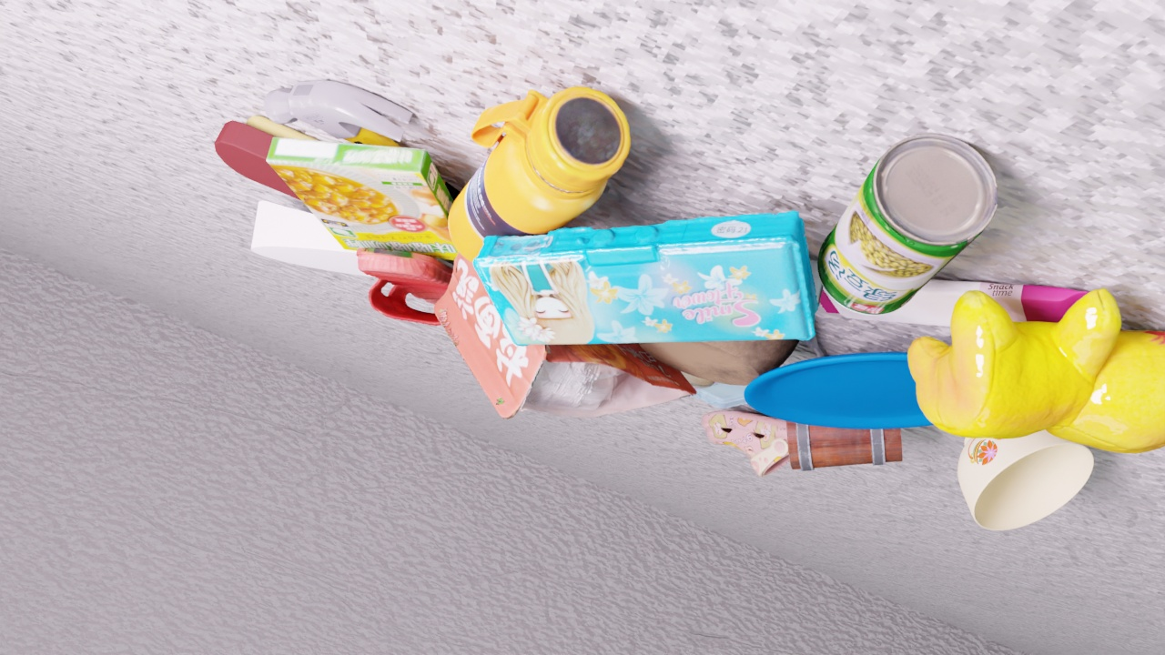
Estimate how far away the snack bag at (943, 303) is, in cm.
61.4
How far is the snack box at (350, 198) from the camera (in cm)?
73.0
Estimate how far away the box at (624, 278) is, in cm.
60.9
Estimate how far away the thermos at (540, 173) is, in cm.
61.1
